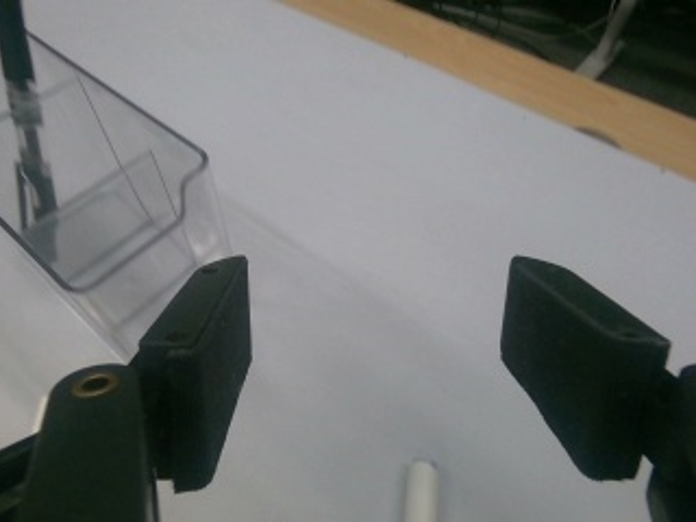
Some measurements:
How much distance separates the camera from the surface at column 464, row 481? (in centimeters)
Maybe 19.8 centimeters.

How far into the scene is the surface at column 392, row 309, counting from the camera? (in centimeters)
It's 24.4 centimeters away.

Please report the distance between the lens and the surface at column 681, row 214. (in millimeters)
The depth is 291 millimeters.

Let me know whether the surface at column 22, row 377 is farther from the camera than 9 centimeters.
yes

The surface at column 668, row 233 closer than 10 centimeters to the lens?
no

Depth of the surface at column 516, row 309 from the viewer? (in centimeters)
Estimated at 9.5 centimeters.

